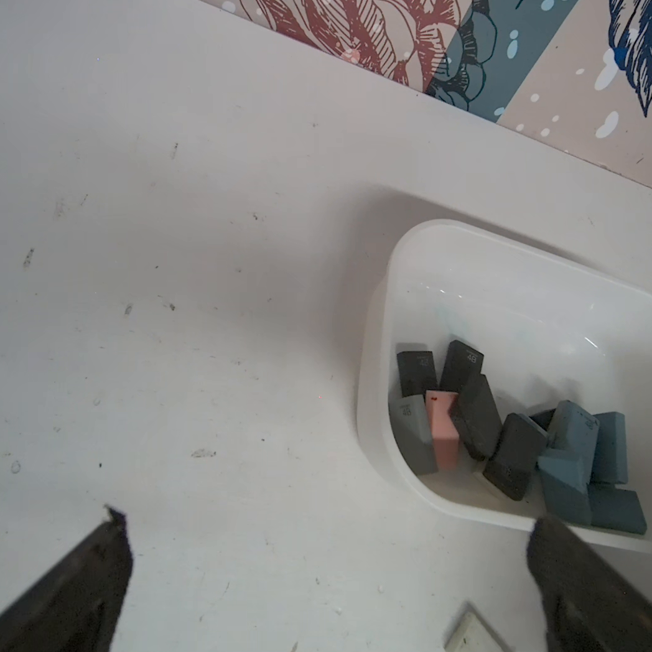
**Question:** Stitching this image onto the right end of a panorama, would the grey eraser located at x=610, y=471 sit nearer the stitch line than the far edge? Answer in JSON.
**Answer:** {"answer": "no"}

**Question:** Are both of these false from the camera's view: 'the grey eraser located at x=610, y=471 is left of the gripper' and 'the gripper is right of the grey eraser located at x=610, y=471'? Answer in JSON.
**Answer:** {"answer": "yes"}

